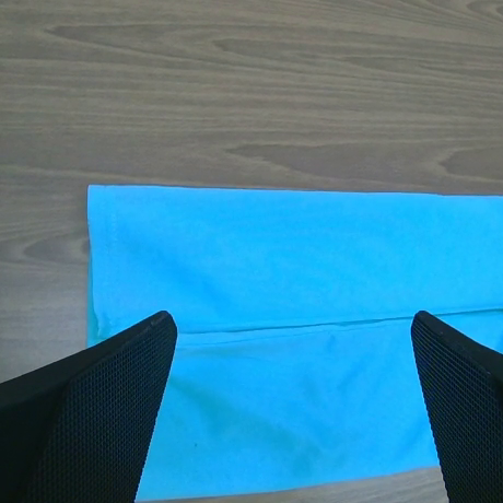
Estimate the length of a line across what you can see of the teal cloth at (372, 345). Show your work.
Actual size ≈ 21.9 cm
Edges: (372, 194), (372, 475)
Apparent size = 475 − 194 = 281 px
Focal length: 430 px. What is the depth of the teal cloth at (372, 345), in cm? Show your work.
Depth = focal length × actual size / apparent size = 430 × 21.9 / 281 = 33.5 cm
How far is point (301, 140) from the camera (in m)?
0.35
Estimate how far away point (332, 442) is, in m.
0.31
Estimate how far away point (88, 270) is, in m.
0.29
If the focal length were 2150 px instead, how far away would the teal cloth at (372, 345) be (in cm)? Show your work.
Depth = focal length × actual size / apparent size = 2150 × 21.9 / 281 = 167.6 cm
